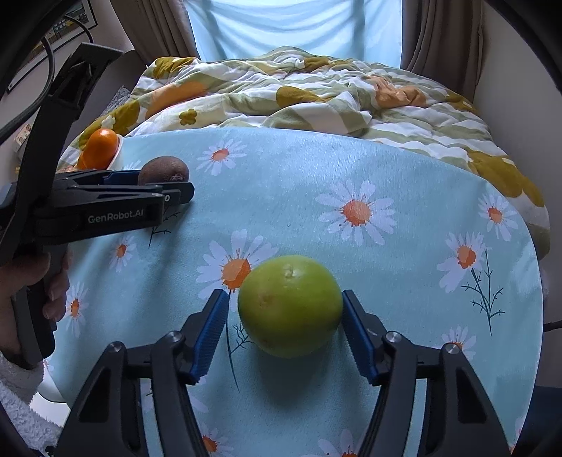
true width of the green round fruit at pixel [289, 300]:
4.7 centimetres
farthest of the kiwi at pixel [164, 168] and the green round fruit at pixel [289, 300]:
the kiwi
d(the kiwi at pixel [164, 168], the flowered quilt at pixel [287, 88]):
54.9 centimetres
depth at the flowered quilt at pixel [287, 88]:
52.7 centimetres
